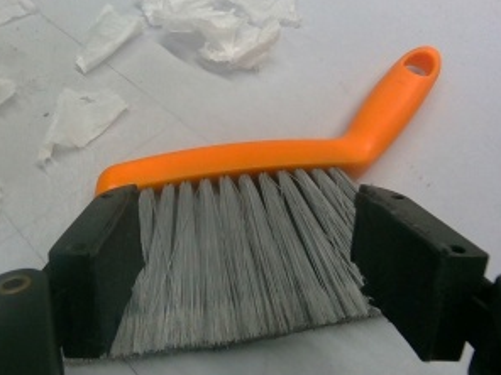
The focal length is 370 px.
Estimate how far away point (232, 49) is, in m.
0.207
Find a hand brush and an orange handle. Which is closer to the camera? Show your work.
Hand brush: at (198, 260), depth ~ 13.3 cm
Orange handle: at (351, 152), depth ~ 16.1 cm
Depths: 13.3 < 16.1
Closer to the camera: hand brush
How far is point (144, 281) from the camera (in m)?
0.124
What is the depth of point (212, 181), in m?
0.152
